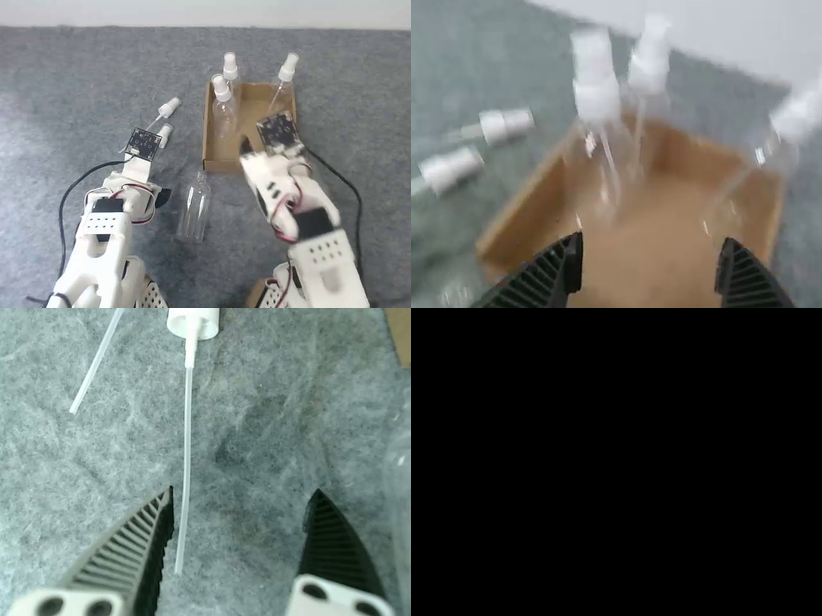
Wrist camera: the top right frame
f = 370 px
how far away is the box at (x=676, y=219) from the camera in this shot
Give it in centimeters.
Roughly 28.7 cm
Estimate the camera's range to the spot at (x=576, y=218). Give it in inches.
Roughly 11.1 in
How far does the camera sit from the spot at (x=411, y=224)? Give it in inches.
Roughly 10.2 in
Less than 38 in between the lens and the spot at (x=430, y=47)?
Yep
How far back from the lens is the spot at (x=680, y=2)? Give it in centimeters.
Roughly 40.7 cm
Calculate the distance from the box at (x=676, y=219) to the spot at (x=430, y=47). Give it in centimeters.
Roughly 31.4 cm
